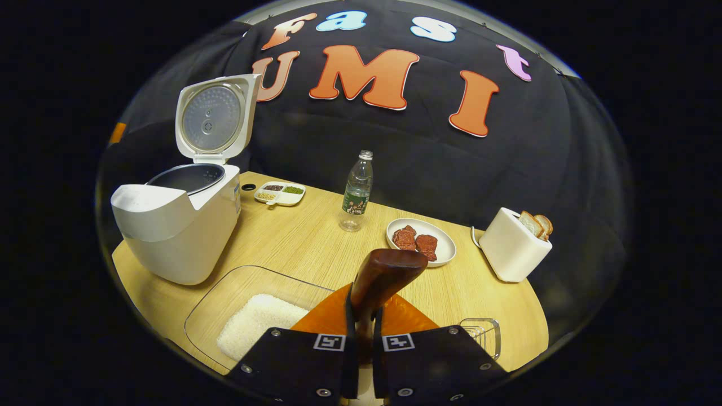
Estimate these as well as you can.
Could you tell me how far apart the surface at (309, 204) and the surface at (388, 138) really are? About 0.362 m.
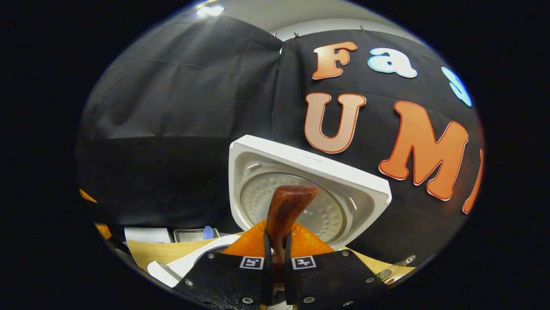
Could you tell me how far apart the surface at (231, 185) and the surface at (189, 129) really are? About 0.580 m.
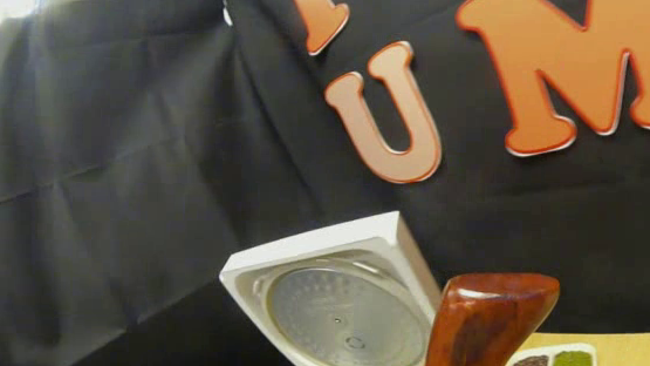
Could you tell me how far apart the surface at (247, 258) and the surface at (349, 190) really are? About 0.560 m.
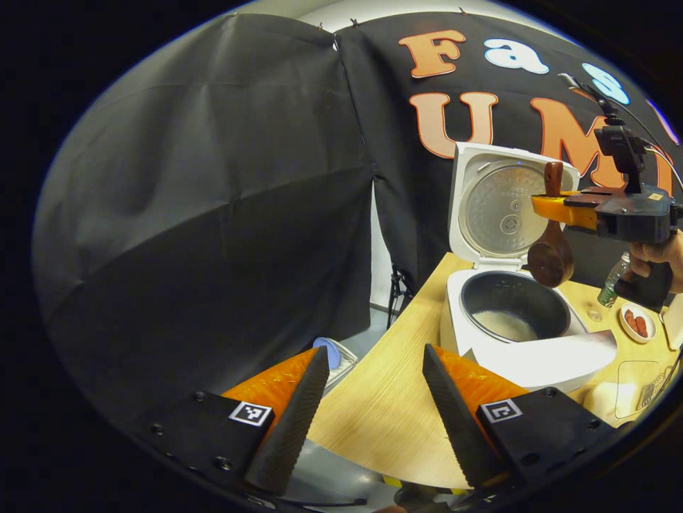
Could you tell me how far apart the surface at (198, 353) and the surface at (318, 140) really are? About 0.791 m.
